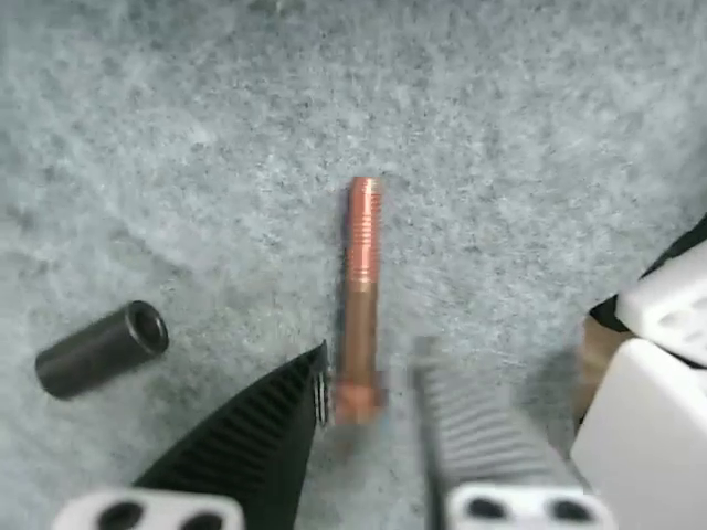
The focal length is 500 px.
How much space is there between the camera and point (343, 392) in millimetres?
153

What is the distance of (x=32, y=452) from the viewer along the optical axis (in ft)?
0.604

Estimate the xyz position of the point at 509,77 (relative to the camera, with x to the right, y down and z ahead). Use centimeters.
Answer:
(4.0, -4.9, 13.0)

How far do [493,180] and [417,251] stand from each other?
0.030 meters

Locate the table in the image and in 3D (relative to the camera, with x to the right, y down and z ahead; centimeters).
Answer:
(530, 166), at (4.9, -2.8, 14.0)

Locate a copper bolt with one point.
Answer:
(361, 277)

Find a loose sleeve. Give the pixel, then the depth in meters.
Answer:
(103, 348), 0.151 meters

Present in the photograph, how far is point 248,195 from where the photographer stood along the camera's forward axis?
143mm

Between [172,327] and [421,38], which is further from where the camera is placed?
[172,327]

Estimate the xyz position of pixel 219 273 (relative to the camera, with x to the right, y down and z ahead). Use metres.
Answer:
(-0.042, 0.003, 0.153)

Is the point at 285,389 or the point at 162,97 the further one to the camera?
the point at 162,97

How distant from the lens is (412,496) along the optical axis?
0.195 m

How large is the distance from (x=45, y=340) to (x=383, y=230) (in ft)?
0.381

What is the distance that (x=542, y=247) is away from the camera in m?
0.150

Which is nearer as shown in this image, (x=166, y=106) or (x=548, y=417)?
(x=166, y=106)

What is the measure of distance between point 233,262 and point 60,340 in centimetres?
6.2

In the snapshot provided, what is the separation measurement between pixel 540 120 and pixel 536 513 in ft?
0.329

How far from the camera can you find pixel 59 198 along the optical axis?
0.143 metres

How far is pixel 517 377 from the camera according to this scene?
17.1 cm

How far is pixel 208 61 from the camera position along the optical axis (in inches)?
5.03
